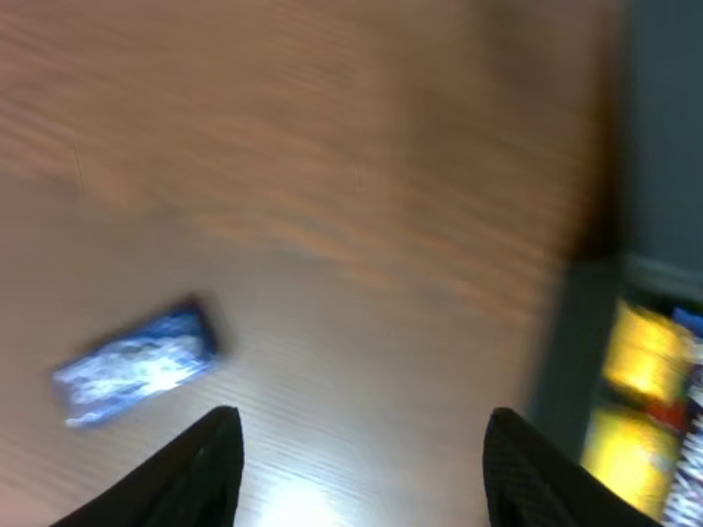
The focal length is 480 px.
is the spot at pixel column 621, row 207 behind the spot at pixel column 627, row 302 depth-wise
yep
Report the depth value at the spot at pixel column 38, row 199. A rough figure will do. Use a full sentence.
The distance between the lens and the spot at pixel column 38, row 199 is 11 inches.
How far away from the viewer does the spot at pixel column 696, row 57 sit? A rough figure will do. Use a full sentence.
The spot at pixel column 696, row 57 sits 11 inches from the camera.
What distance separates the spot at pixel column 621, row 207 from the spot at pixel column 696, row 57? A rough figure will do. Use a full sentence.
The distance of the spot at pixel column 621, row 207 from the spot at pixel column 696, row 57 is about 4 inches.
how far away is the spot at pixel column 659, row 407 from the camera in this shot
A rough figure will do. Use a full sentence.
The picture puts the spot at pixel column 659, row 407 at a depth of 9 inches.
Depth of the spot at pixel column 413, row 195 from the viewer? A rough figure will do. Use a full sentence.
Measured from the camera, the spot at pixel column 413, row 195 is 11 inches away.
